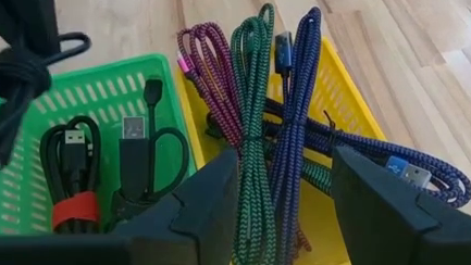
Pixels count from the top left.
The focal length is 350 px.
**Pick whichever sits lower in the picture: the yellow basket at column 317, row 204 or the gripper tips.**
The yellow basket at column 317, row 204 is lower in the picture.

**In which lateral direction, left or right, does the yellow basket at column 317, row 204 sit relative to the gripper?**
Right, judging by the image.

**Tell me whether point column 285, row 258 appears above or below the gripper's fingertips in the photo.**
Point column 285, row 258 appears below the gripper's fingertips in the photo.

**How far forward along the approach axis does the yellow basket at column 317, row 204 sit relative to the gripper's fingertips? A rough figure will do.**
Close to 107 millimetres.

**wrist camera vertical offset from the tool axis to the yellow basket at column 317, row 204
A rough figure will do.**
The yellow basket at column 317, row 204 is 96 millimetres down.

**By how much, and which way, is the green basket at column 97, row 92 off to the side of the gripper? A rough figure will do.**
About 122 millimetres left, I think.

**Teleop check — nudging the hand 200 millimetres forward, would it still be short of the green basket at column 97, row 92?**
nope

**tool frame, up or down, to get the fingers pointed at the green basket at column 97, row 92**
Shift down.

